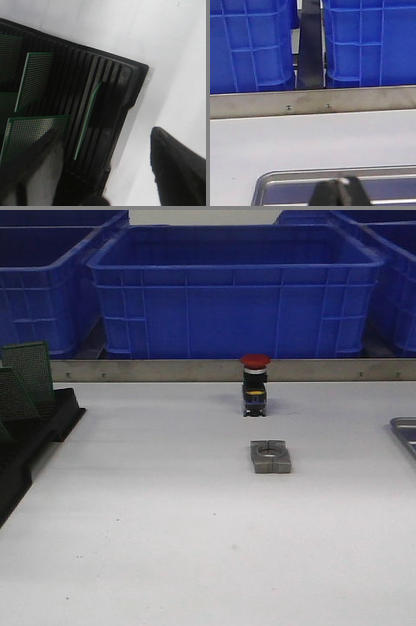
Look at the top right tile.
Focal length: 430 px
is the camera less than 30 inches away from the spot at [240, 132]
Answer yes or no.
Yes

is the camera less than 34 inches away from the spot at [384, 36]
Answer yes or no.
Yes

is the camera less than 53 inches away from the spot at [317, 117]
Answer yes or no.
Yes

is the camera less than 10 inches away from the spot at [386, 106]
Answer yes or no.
No

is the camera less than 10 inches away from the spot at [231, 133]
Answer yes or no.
No

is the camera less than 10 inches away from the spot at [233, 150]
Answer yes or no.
No

